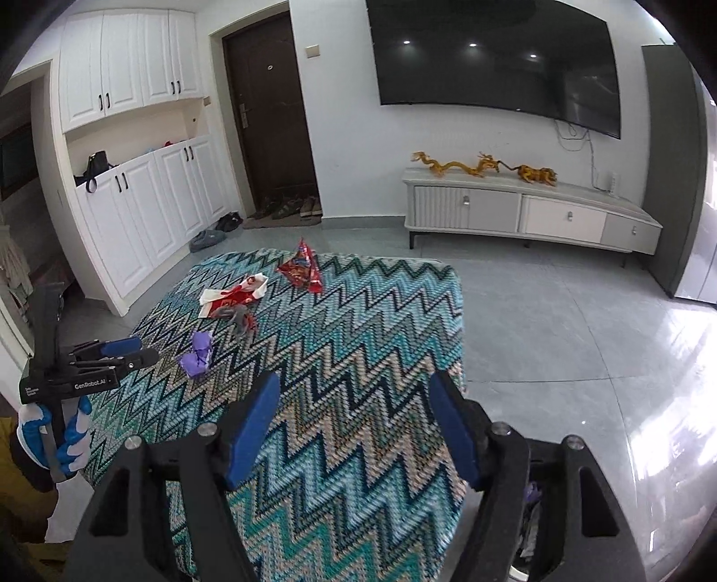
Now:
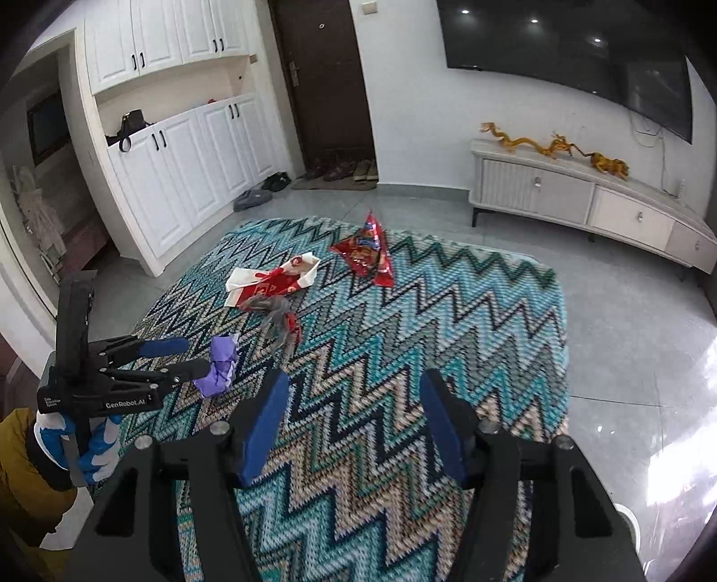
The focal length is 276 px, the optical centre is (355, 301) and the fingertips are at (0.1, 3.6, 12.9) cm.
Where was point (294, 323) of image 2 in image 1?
[252, 322]
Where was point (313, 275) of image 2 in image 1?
[263, 289]
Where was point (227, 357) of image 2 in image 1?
[205, 346]
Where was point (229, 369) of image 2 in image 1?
[206, 355]
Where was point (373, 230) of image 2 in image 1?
[305, 252]
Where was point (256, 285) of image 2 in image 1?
[222, 299]
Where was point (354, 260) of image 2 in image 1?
[293, 276]
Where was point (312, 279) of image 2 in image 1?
[263, 292]
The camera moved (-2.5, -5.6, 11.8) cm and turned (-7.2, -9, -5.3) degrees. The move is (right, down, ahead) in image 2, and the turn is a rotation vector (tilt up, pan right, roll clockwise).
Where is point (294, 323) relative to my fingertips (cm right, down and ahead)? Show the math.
Same point in image 1: (252, 322)
Lens distortion: small
With the camera's turn undone = (252, 322) rotated by (7.2, 9, 5.3) degrees = (299, 280)
Parallax in y = 280 − 323 = -43 px
Pixels from centre = 280 − 301 = -21 px
Depth = (focal length × move down − pixels from centre × move ahead) / parallax = (276 × (-5.6) − (-21) × 11.8) / (-43) = (-1545.6 − (-247.8)) / (-43) = -1297.8 / (-43) = 30.2 cm
Right of the camera = (x − centre x) × depth / focal length = (294 − 355) × 30.2 / 276 = -6.7 cm
Down from the camera = (y − centre y) × depth / focal length = (323 − 301) × 30.2 / 276 = 2.4 cm
From the fingertips = (right, down, depth) − fingertips = (-6.7, 2.4, 30.2) − (0.1, 3.6, 12.9) = (-6.8, -1.2, 17.3) cm
Would the fingertips close on that exact spot? no
